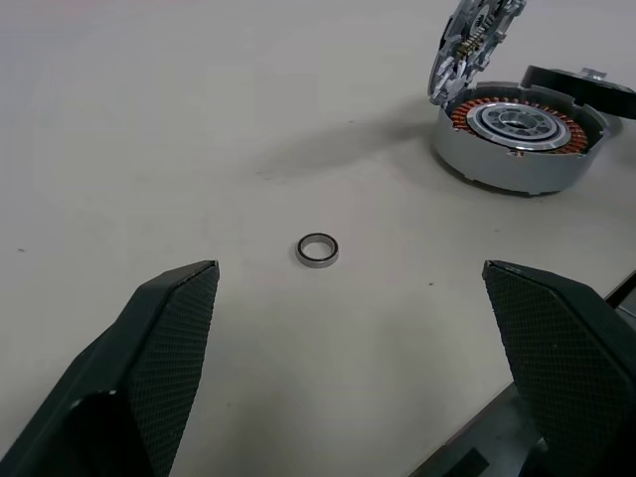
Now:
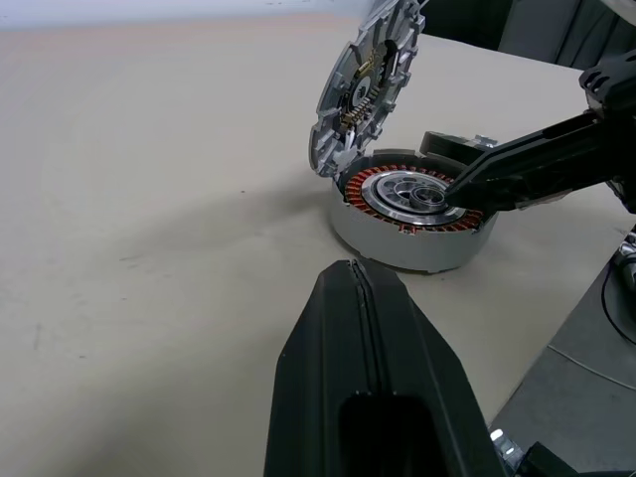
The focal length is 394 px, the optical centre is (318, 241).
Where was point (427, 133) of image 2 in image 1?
[531, 67]
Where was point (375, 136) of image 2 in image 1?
[482, 68]
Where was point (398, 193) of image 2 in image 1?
[503, 122]
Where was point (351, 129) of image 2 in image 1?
[463, 59]
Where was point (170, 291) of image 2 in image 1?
[302, 200]
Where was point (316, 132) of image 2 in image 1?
[441, 57]
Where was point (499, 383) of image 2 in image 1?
[598, 284]
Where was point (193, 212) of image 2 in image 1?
[309, 138]
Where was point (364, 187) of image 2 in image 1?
[469, 116]
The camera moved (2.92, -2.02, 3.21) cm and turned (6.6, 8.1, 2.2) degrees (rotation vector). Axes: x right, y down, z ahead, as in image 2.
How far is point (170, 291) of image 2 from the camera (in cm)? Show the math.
Match in image 1: (302, 200)
Lens distortion: small
With the camera's turn undone = (302, 200) rotated by (-6.6, -8.1, -2.2) degrees = (245, 247)
Disparity in x = 245 - 170 = 75 px
Pixels from centre = 245 - 318 = -73 px
Depth = (focal length · move right - pixels from centre · move ahead) / disparity = (394 · 2.92 - (-73) · 3.21) / 75 = (1150.48 - (-234.33)) / 75 = 1384.81 / 75 = 18.5 cm
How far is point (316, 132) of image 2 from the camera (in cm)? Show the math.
Match in image 1: (441, 57)
Lens distortion: small
With the camera's turn undone = (441, 57) rotated by (-6.6, -8.1, -2.2) degrees = (372, 111)
Disparity in x = 372 - 316 = 56 px
Pixels from centre = 372 - 318 = 54 px
Depth = (focal length · move right - pixels from centre · move ahead) / disparity = (394 · 2.92 - 54 · 3.21) / 56 = (1150.48 - 173.34) / 56 = 977.14 / 56 = 17.4 cm
